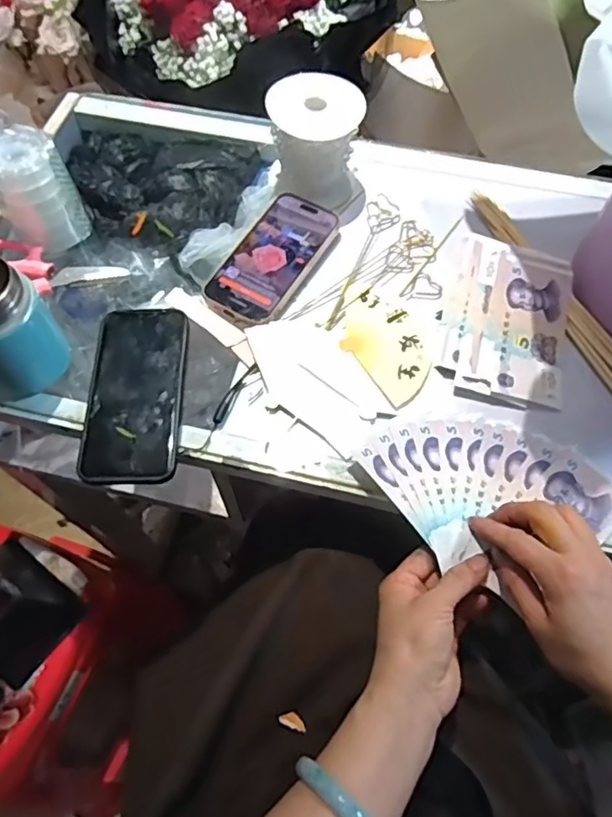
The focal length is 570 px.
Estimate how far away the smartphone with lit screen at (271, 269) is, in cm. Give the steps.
Opposite edges: (318, 205), (228, 321)
Actual size across the view ≈ 13.9 cm
Size in pixels = √((318 − 228)² + (321 − 205)²) = 147 px
Depth = focal length × actual size ÷ size in pixels = 570 × 13.9 ÷ 147 = 53.9 cm
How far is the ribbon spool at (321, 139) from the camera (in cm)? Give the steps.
Opposite edges: (341, 78), (340, 226)
Actual size across the view ≈ 14.3 cm
Size in pixels = √((341 − 340)² + (226 − 78)²) = 148 px
Depth = focal length × actual size ÷ size in pixels = 570 × 14.3 ÷ 148 = 55.1 cm
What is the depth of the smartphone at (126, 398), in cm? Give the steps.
Opposite edges: (144, 309), (124, 484)
Actual size across the view ≈ 14.8 cm
Size in pixels = √((144 − 124)² + (484 − 309)²) = 176 px
Depth = focal length × actual size ÷ size in pixels = 570 × 14.8 ÷ 176 = 47.9 cm
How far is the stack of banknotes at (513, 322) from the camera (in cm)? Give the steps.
Opposite edges: (506, 244), (506, 403)
Actual size across the view ≈ 13.8 cm
Size in pixels = 403 − 244 = 159 px
Depth = focal length × actual size ÷ size in pixels = 570 × 13.8 ÷ 159 = 49.5 cm
